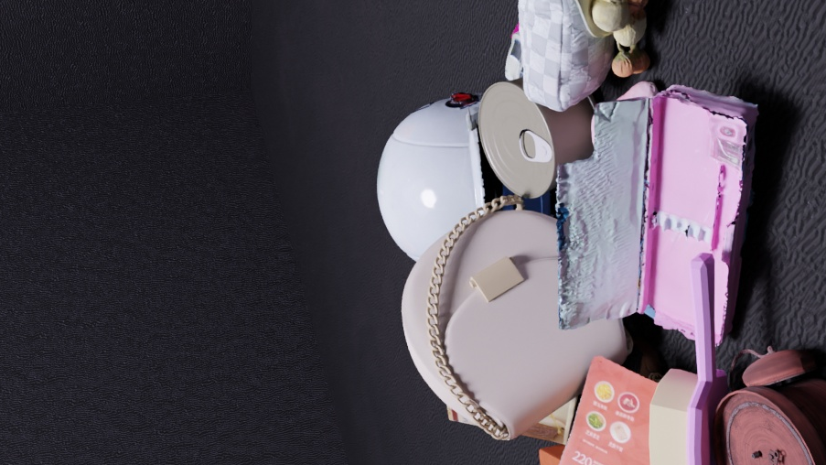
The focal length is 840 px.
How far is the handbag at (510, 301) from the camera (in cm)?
86.2
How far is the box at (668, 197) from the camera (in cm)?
69.7
